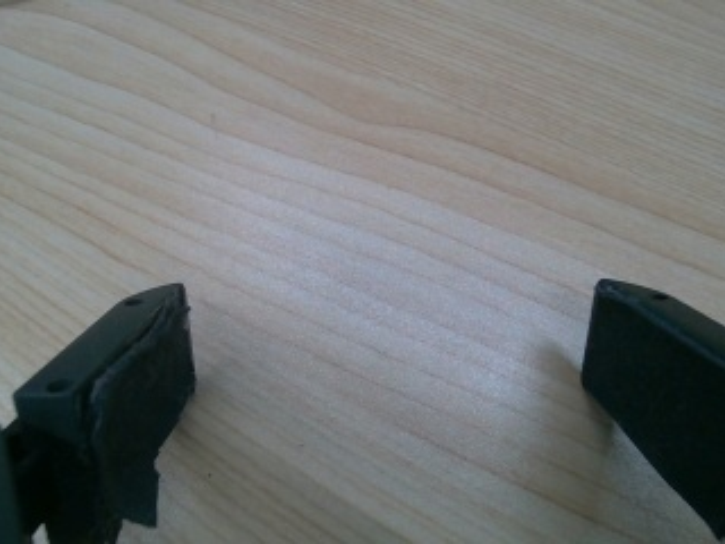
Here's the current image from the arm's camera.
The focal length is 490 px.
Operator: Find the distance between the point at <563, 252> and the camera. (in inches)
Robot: That's 4.7 in.
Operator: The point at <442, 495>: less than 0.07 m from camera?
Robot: no
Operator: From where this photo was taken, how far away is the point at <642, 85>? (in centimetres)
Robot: 14.7 cm.
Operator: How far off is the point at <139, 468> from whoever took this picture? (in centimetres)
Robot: Looks like 6.6 cm.
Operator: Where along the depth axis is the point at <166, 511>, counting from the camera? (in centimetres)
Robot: 9.0 cm from the camera.
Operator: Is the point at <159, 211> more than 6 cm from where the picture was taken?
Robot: yes
